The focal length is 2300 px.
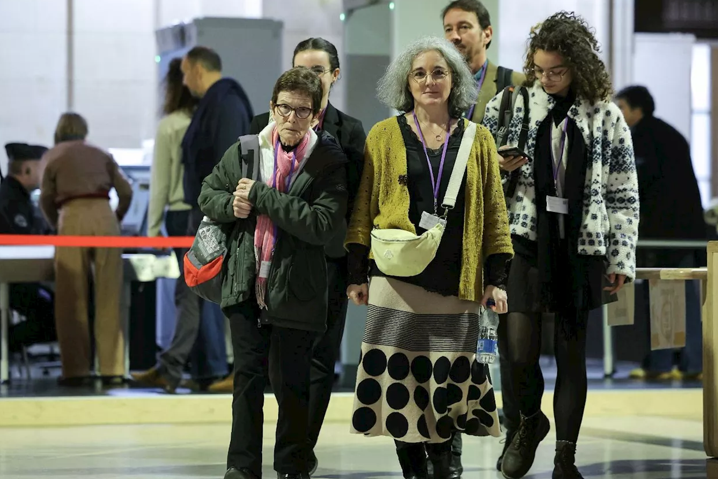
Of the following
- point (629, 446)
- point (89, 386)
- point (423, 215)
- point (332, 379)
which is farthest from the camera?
point (89, 386)

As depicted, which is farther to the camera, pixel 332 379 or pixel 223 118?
pixel 223 118

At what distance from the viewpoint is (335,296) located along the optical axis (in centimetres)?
859

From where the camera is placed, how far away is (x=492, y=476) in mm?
9124

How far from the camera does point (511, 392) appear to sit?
9.12 meters

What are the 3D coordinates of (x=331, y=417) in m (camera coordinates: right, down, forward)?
(-0.16, 0.99, 12.87)

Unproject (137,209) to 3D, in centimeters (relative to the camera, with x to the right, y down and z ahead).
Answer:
(-126, -17, 1315)

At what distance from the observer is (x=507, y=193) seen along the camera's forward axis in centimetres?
856

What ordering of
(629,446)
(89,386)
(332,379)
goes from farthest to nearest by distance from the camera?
(89,386), (629,446), (332,379)

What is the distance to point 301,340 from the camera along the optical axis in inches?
306

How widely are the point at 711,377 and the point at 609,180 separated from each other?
0.85m

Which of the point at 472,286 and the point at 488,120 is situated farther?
the point at 488,120

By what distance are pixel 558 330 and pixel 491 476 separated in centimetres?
93

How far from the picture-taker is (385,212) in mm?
7476

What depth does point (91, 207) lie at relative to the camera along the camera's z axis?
12987 millimetres

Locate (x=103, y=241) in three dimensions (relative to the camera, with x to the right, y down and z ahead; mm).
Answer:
(-1439, 10, 12963)

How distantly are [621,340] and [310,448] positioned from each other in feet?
21.3

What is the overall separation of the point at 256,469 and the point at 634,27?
26.6ft

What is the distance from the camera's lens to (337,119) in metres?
8.73

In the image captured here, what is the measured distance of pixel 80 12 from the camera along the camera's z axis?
43.4 feet

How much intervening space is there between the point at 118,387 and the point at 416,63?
226 inches

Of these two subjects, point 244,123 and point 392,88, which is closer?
point 392,88

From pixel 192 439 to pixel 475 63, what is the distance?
9.16ft
